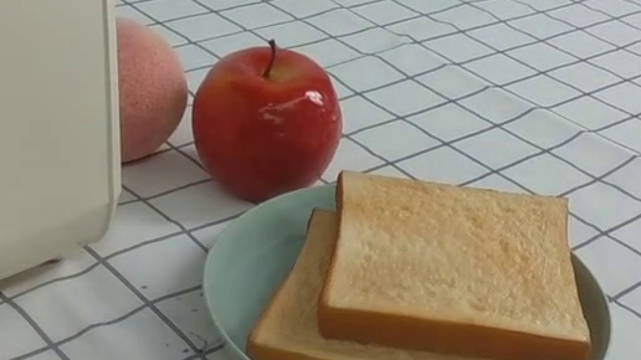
**Question:** Is the plate at (x=239, y=282) more distant from the camera than 1000 mm? (Use "none" if it's out of view.)
**Answer:** no

**Question:** Give the depth of pixel (x=190, y=58) relative to the camera. Use mm.
**Answer:** 749

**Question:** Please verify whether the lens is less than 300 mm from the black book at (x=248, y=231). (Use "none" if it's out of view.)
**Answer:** none

**Question:** Let me check the distance from pixel (x=172, y=303) to pixel (x=545, y=66). Use mm.
**Answer:** 419

